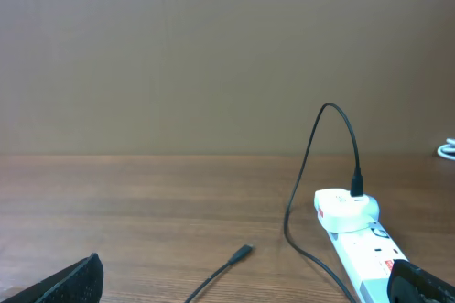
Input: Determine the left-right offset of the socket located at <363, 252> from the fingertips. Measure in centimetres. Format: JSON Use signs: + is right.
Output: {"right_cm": 12.7}
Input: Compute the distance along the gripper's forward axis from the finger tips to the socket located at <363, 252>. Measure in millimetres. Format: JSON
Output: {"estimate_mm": 182}
